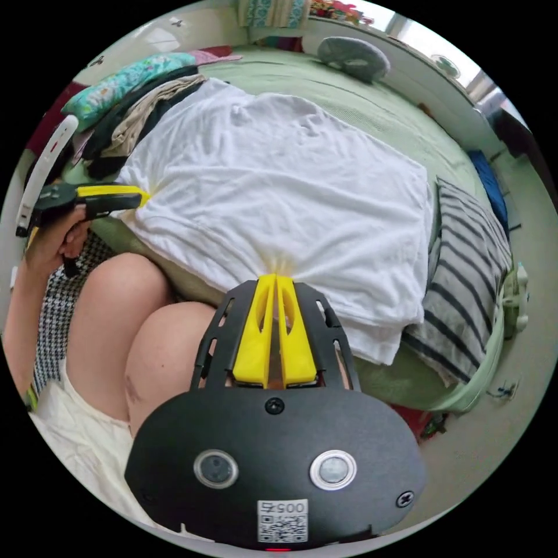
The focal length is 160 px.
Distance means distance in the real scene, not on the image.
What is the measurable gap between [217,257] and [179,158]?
183 millimetres

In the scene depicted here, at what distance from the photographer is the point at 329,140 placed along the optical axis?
0.211 metres

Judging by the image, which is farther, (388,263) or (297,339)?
(388,263)

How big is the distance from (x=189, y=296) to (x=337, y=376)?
0.213 metres

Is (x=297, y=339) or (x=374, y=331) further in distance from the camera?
(x=374, y=331)

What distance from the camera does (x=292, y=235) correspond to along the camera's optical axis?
0.181 metres

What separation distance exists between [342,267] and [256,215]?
0.116 metres

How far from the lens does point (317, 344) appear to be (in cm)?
7.0

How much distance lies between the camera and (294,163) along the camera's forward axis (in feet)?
0.651

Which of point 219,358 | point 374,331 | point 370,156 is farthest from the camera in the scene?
point 370,156

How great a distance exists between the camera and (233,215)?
177 mm

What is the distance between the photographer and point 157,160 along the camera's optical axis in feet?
0.580

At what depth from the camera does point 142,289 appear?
160 mm

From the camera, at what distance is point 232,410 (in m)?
0.042

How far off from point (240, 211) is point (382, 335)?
0.751 feet

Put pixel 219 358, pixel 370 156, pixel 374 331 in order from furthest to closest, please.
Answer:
pixel 370 156, pixel 374 331, pixel 219 358

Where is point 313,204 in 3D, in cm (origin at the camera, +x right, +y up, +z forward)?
(4.3, 9.8, 19.2)

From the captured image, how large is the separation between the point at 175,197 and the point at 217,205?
6.9cm

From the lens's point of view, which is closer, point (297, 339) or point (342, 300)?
point (297, 339)

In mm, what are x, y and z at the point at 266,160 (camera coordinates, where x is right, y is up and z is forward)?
(-20, 173, 194)

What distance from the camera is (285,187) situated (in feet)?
0.626

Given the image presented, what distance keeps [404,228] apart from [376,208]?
49 mm

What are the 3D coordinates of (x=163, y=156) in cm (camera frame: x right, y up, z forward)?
(-19.4, 20.6, 17.6)
